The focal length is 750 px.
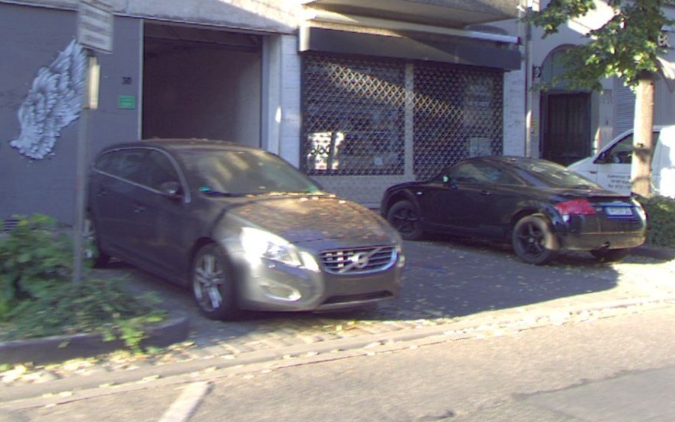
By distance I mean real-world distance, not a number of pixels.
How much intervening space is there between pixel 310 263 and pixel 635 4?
27.5 feet

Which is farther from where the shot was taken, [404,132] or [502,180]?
[404,132]

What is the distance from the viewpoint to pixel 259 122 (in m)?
14.5

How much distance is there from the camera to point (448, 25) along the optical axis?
55.0ft

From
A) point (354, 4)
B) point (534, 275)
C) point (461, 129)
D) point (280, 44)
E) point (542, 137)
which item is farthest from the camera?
point (542, 137)

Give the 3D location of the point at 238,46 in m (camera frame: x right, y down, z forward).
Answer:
(-2.02, -3.21, 15.03)

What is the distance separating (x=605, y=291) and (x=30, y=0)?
28.9ft

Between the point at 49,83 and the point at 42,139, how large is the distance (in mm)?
877

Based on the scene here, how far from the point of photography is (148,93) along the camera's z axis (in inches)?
722

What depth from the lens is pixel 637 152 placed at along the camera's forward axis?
13.0 metres

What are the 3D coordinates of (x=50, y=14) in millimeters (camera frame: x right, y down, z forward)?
(-4529, -2984, 11138)

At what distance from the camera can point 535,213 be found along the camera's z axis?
10.3 m

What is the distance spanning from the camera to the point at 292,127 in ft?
47.5

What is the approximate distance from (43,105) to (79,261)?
606 cm

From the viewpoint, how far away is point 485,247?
11036mm

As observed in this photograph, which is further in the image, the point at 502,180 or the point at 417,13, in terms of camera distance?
the point at 417,13

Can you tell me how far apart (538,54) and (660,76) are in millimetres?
5732

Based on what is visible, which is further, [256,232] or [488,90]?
[488,90]

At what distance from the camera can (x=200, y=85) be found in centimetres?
1625

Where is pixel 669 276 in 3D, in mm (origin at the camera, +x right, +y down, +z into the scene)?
(3767, 692, 9623)

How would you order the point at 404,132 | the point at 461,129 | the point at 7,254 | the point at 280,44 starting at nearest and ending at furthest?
the point at 7,254
the point at 280,44
the point at 404,132
the point at 461,129

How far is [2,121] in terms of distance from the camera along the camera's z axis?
10.9 m

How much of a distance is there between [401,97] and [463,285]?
332 inches
